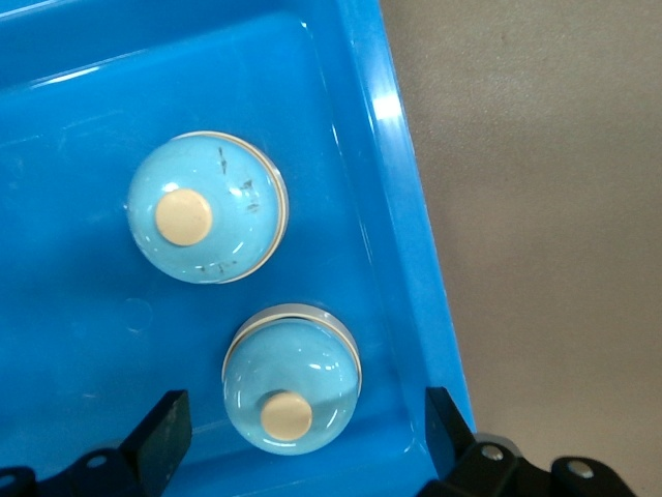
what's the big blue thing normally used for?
holding or carrying items
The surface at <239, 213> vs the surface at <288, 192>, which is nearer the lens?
the surface at <239, 213>
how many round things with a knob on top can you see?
two
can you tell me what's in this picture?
two shiny light blue domed objects with beige knobs sit in a blue plastic tray on a brownish-grey surface, with black gripper jaws at the bottom edge.
